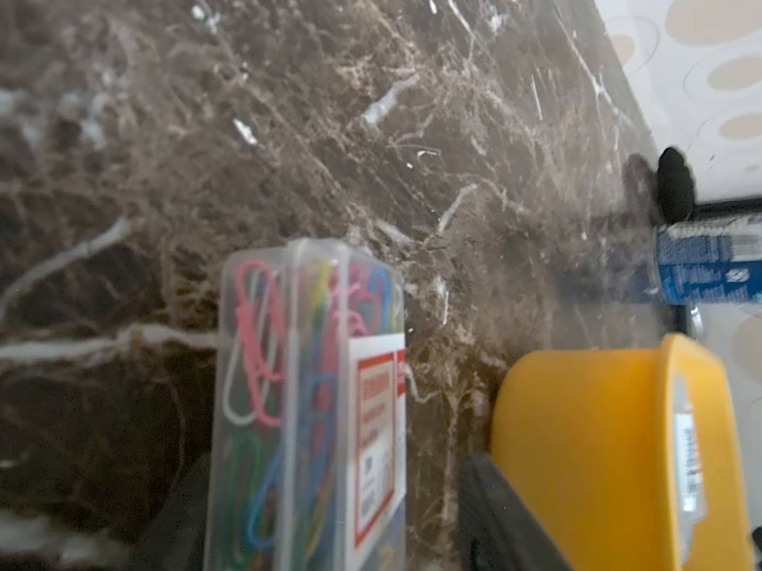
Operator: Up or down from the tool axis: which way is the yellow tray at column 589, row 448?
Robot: Down.
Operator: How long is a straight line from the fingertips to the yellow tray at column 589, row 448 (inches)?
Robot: 4.1 in.
